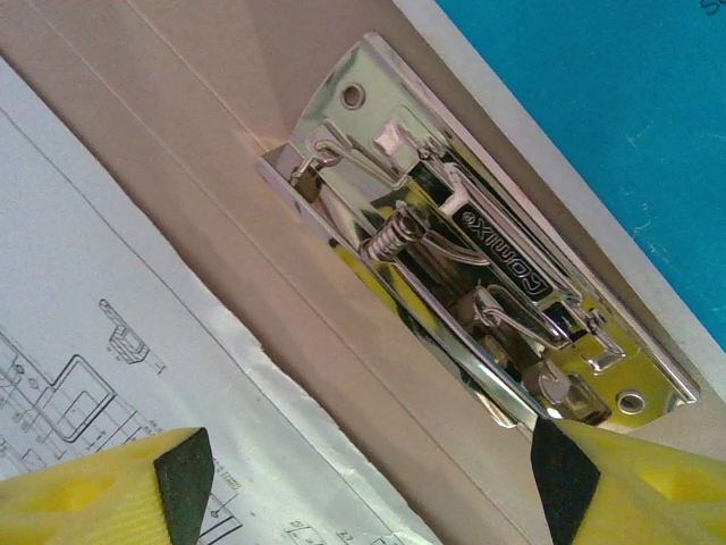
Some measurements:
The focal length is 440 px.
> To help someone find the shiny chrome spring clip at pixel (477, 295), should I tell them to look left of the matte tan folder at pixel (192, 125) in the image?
no
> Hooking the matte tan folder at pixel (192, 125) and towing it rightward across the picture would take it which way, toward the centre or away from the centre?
toward the centre
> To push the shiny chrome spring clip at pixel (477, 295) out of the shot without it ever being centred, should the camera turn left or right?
left
